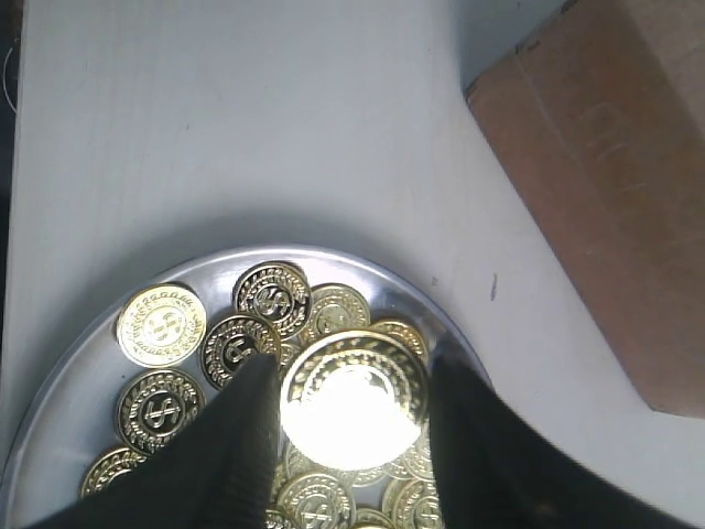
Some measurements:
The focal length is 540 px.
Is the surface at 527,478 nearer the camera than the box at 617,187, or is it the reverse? the surface at 527,478
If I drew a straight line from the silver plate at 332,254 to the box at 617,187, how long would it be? 12 centimeters
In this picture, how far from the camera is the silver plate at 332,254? 24 centimeters
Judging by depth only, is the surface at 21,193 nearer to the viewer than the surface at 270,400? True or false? false
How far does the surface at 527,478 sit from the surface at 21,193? 22 centimeters
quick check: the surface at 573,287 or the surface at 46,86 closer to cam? the surface at 46,86
